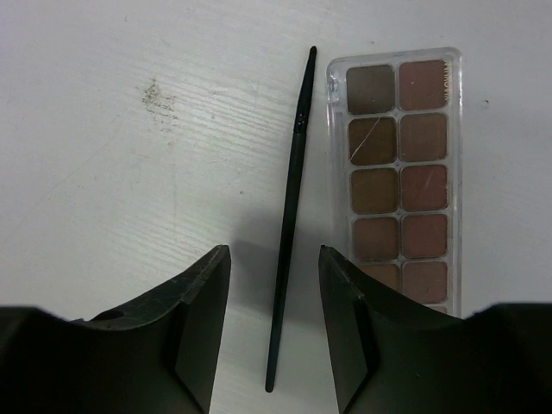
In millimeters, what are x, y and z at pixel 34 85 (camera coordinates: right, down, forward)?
(-110, -56, 156)

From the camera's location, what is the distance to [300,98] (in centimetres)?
14.5

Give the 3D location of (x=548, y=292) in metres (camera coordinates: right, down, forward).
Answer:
(0.123, 0.039, 0.150)

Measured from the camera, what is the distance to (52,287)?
0.17 m

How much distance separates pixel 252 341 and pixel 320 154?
0.10 metres

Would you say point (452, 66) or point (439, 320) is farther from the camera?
point (452, 66)

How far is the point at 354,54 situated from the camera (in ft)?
0.46

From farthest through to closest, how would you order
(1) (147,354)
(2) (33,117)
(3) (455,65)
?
(2) (33,117)
(3) (455,65)
(1) (147,354)

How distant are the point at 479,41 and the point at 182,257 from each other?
15.9 cm

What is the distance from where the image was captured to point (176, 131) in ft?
0.50

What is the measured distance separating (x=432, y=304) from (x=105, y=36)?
0.19 m

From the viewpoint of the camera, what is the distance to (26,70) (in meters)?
0.15

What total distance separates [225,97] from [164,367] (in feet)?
0.37

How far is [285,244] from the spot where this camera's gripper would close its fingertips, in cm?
0.9

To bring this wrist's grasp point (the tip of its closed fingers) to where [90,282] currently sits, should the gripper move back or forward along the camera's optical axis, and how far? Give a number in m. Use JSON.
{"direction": "forward", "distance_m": 0.020}

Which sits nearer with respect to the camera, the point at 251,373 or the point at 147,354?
the point at 147,354

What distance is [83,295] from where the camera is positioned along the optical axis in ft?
0.56

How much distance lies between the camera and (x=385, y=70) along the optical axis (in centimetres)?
13.9

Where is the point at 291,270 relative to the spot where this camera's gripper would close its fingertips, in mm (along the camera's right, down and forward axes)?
(9, 9, 10)

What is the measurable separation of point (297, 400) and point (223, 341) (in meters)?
0.05

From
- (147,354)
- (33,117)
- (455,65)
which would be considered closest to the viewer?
(147,354)

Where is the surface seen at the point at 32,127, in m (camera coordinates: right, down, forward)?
(-0.114, -0.037, 0.159)

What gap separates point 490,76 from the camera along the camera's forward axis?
13.8 cm

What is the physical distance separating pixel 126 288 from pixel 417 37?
174mm

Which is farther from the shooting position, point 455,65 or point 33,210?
point 33,210

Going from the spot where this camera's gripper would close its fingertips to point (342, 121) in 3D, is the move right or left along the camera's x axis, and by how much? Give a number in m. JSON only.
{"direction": "right", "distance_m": 0.030}

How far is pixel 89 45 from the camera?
5.92 inches
